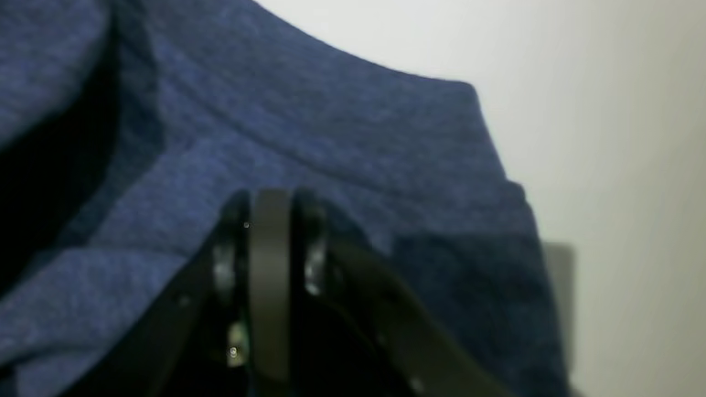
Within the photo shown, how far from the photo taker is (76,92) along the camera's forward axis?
0.317ft

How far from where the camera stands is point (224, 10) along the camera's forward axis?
0.120m

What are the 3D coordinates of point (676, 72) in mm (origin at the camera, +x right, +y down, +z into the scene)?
(76, -29, 128)

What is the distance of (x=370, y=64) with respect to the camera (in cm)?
12.1

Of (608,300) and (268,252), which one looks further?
(608,300)

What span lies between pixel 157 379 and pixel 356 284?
3.6 centimetres

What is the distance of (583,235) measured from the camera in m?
0.125

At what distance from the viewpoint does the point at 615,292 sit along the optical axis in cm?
12.4

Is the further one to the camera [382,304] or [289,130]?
[289,130]

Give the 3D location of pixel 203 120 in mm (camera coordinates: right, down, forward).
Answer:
(-37, -19, 122)

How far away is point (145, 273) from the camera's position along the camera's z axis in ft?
0.372

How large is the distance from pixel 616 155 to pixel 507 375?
5.8cm

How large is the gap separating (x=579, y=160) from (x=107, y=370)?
11.1 cm

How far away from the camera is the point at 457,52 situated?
126mm

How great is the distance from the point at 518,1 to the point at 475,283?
2.65 inches

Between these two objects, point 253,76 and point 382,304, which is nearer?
point 382,304

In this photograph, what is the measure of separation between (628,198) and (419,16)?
0.066 m

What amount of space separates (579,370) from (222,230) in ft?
0.303

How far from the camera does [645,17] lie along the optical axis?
0.420ft

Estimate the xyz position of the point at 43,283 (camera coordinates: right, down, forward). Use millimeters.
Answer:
(-72, 20, 110)

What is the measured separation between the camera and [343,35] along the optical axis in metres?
0.125
